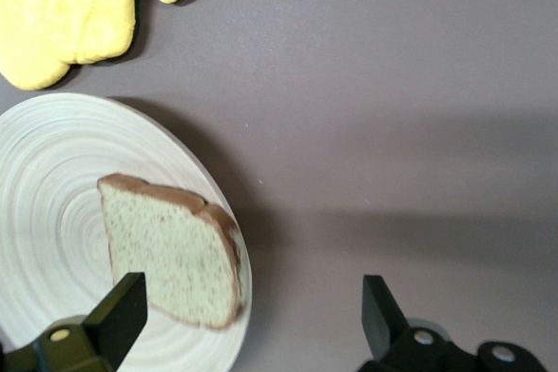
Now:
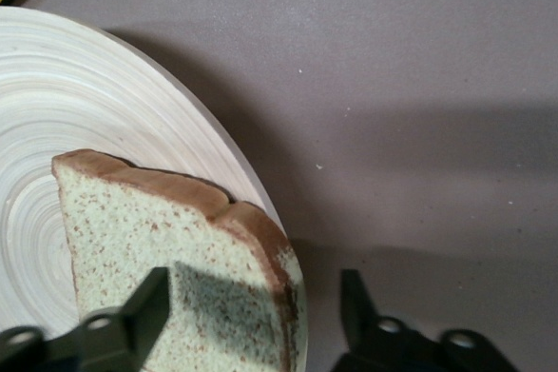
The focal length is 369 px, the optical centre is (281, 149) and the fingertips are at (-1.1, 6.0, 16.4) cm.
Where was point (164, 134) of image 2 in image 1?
[166, 164]
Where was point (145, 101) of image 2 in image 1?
[155, 146]
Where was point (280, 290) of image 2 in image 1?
[230, 249]
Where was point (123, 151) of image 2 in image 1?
[141, 174]
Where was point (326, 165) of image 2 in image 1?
[264, 180]
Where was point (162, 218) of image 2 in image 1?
[166, 213]
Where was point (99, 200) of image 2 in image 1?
[128, 204]
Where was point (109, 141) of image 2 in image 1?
[132, 168]
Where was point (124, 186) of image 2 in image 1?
[144, 195]
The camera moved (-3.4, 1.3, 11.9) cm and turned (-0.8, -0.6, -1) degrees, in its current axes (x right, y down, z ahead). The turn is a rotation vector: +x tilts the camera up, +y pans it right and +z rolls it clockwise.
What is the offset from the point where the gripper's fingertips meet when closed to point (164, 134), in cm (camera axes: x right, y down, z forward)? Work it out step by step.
Match in image 1: (166, 164)
Lens distortion: small
Without the rotation = (166, 164) rotated by (0.8, 0.6, 1) degrees = (170, 157)
Shift in y = 157 - 134 = 23 px
Pixels from centre = 157 - 149 = 8 px
Depth = (focal length * move down - pixels from centre * move ahead) / shift = (369 * 1.3 - 8 * 11.9) / 23 = (479.7 - 95.2) / 23 = 384.5 / 23 = 16.7 cm
Right of the camera = (x - centre x) * depth / focal length = (164 - 281) * 16.7 / 369 = -5.3 cm
Down from the camera = (y - centre y) * depth / focal length = (134 - 149) * 16.7 / 369 = -0.7 cm
From the fingertips = (right, down, depth) - fingertips = (-5.3, -0.7, 16.7) - (-1.1, 6.0, 16.4) = (-4.2, -6.7, 0.3) cm
Would closing now pinch that exact spot? no
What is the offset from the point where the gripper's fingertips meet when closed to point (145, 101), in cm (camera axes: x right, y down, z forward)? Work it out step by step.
Match in image 1: (155, 146)
Lens distortion: small
Without the rotation = (155, 146) rotated by (0.8, 0.6, 1) degrees = (159, 139)
Shift in y = 139 - 101 = 38 px
Pixels from centre = 139 - 149 = -10 px
Depth = (focal length * move down - pixels from centre * move ahead) / shift = (369 * 1.3 - (-10) * 11.9) / 38 = (479.7 - (-119)) / 38 = 598.7 / 38 = 15.8 cm
Right of the camera = (x - centre x) * depth / focal length = (145 - 281) * 15.8 / 369 = -5.8 cm
Down from the camera = (y - centre y) * depth / focal length = (101 - 149) * 15.8 / 369 = -2.1 cm
From the fingertips = (right, down, depth) - fingertips = (-5.8, -2.1, 15.8) - (-1.1, 6.0, 16.4) = (-4.7, -8.1, -0.6) cm
Would closing now pinch that exact spot? no
